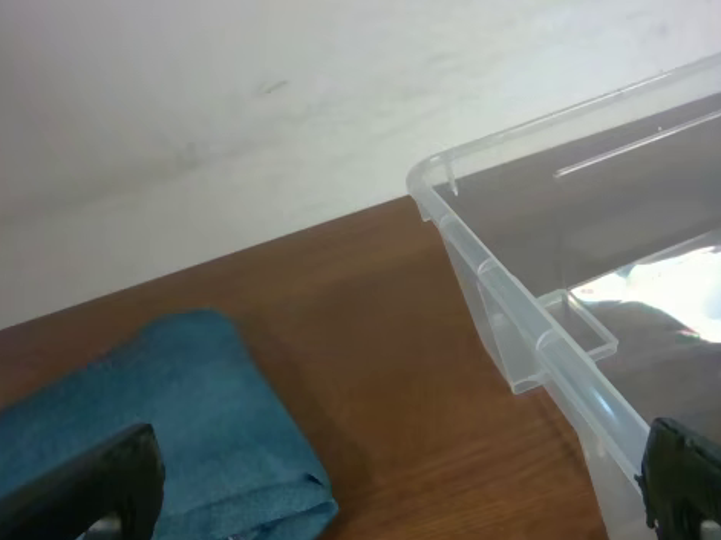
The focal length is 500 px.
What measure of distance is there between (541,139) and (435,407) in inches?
7.24

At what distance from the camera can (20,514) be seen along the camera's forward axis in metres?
0.067

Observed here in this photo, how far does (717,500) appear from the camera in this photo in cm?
6.9

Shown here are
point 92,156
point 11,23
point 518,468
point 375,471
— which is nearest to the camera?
point 518,468

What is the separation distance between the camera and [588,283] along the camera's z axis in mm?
366

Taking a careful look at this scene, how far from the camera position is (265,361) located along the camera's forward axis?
1.398 ft

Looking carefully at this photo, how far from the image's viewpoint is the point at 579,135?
0.304m

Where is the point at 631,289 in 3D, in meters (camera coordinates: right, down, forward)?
(0.198, 0.015, 0.344)

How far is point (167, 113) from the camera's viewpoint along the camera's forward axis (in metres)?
0.564

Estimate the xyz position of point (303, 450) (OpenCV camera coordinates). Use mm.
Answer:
(-31, 103, 286)

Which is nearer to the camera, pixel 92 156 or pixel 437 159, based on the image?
pixel 437 159

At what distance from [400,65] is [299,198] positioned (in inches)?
7.72

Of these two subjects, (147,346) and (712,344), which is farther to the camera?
(147,346)

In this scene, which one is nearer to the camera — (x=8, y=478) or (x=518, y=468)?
(x=518, y=468)

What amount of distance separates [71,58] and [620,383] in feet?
1.929

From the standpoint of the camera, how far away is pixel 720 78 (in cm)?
29.1

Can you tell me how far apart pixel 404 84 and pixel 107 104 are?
322 mm

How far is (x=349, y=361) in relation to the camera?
1.273ft

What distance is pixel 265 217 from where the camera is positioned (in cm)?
62.9

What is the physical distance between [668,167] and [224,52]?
444mm

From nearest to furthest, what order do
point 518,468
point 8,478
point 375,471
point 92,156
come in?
point 518,468
point 375,471
point 8,478
point 92,156

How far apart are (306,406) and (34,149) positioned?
0.444 m

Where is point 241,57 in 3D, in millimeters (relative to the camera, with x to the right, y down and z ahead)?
(-125, -226, 542)
